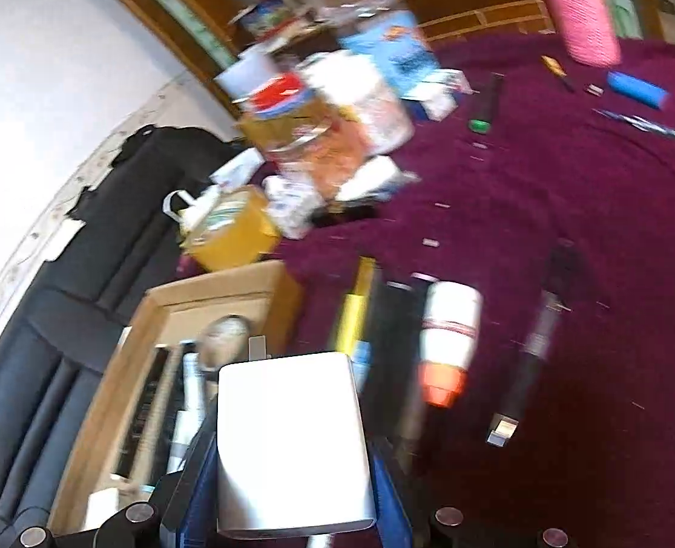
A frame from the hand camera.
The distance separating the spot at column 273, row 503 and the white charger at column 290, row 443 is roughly 0.02 m.
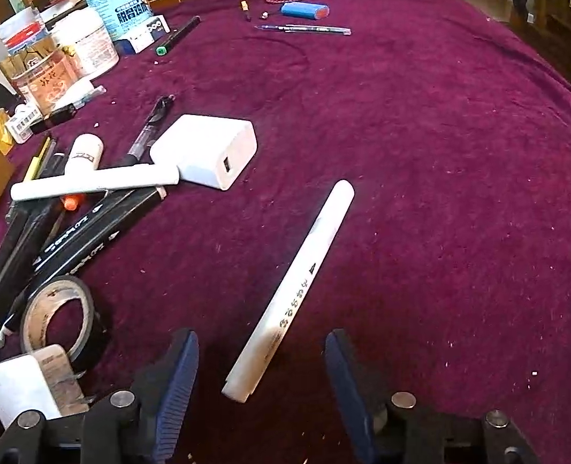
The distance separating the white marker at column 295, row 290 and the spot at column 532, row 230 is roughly 0.15 m.
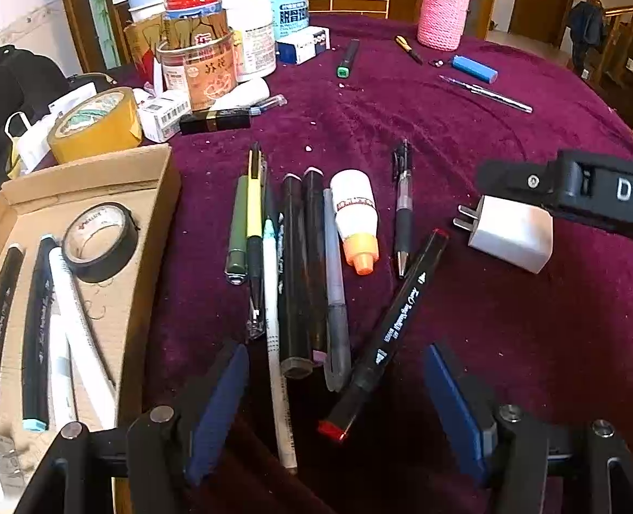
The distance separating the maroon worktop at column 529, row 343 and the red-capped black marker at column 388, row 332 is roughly 0.10 m.
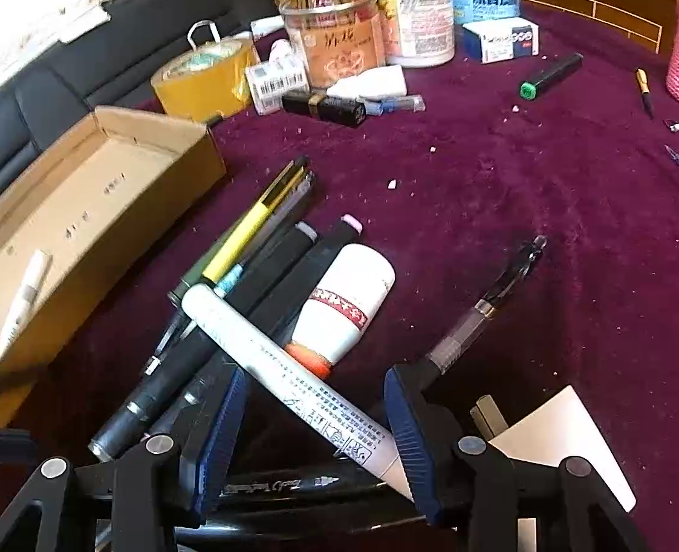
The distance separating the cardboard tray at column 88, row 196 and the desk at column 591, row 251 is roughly 0.36 m.
